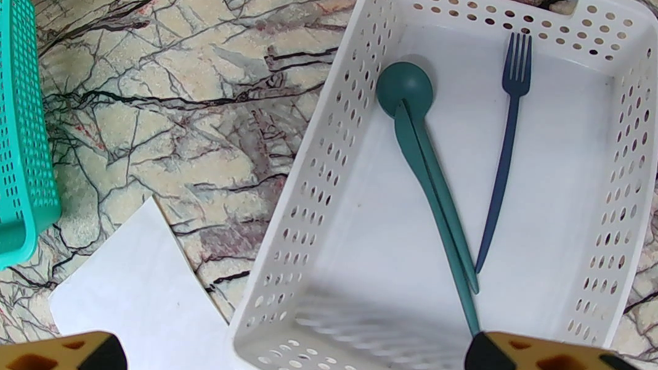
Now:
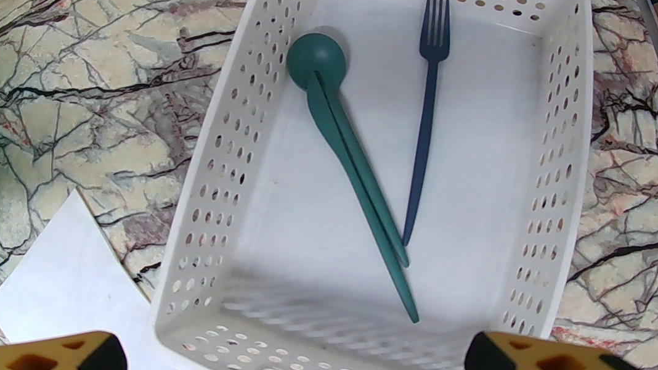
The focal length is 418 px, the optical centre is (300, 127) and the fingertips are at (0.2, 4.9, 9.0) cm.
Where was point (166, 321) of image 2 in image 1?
[244, 334]
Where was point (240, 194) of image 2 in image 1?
[324, 215]
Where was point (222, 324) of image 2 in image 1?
[294, 338]
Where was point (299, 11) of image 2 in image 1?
[389, 39]
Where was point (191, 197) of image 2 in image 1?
[283, 217]
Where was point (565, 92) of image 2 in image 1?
[635, 134]
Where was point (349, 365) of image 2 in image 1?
out of view
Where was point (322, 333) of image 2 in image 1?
[389, 353]
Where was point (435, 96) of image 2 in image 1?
[515, 130]
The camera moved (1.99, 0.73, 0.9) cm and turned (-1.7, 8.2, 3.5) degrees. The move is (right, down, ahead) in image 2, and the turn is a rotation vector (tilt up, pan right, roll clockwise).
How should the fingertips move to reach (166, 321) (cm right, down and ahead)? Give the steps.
In image 1: (244, 334)
Lens distortion: too large to triangulate
Depth ≈ 21.5 cm
Right of the camera ≈ -7.9 cm
Down from the camera ≈ 11.4 cm
From the fingertips = (right, down, depth) − fingertips = (-7.9, 11.4, 21.5) − (0.2, 4.9, 9.0) = (-8.1, 6.5, 12.5) cm
Between the fingers? no
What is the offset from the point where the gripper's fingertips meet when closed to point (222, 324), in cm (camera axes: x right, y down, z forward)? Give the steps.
In image 1: (294, 338)
Lens distortion: too large to triangulate
Depth ≈ 26.0 cm
Right of the camera ≈ -5.4 cm
Down from the camera ≈ 13.6 cm
From the fingertips = (right, down, depth) − fingertips = (-5.4, 13.6, 26.0) − (0.2, 4.9, 9.0) = (-5.6, 8.7, 17.0) cm
Between the fingers? no
